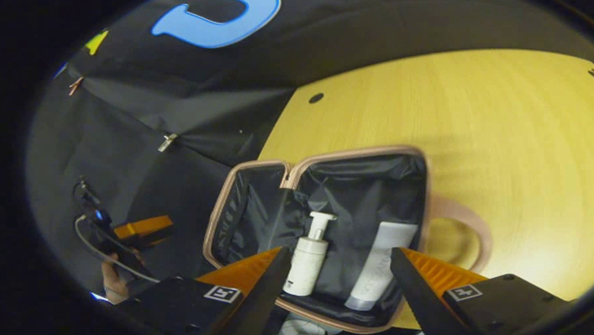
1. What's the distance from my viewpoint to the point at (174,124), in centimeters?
The depth is 49 centimeters.
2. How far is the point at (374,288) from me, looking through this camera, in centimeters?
I'd estimate 19 centimeters.
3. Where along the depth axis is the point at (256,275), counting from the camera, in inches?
Estimated at 4 inches.
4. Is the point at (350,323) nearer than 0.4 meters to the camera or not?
Yes.
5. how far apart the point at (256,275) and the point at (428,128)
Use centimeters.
Best guess: 33 centimeters.
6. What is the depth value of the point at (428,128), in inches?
11 inches from the camera.
